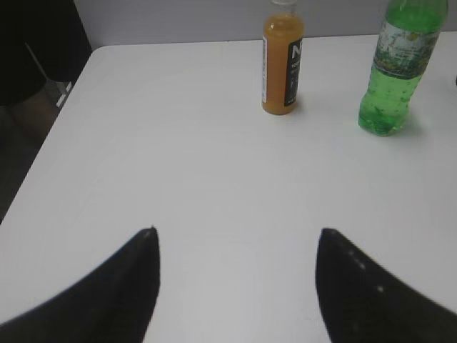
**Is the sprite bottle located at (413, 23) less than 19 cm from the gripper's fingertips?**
nope

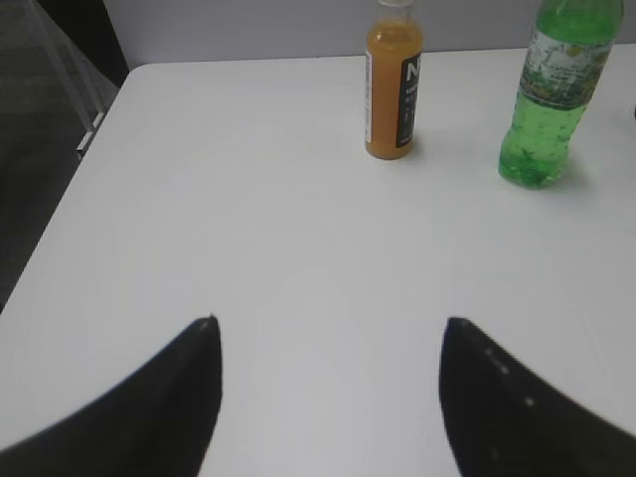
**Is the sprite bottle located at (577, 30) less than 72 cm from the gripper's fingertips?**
yep

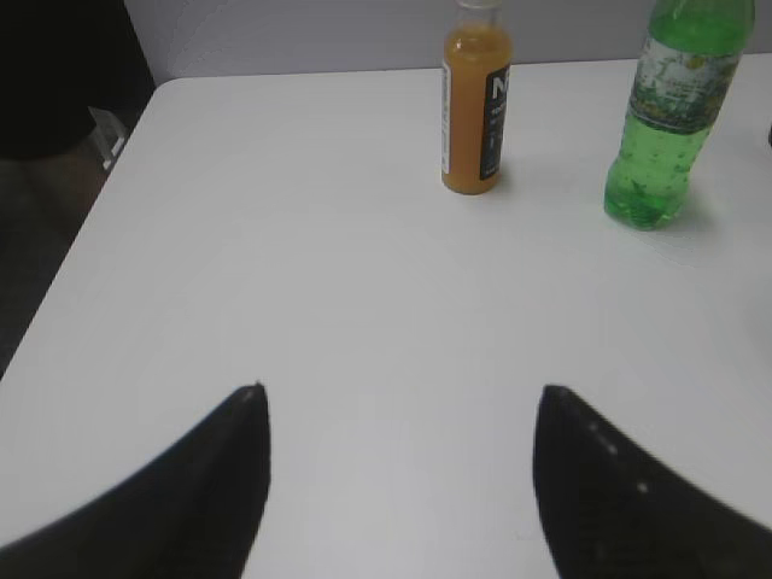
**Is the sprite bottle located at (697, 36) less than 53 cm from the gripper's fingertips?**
yep

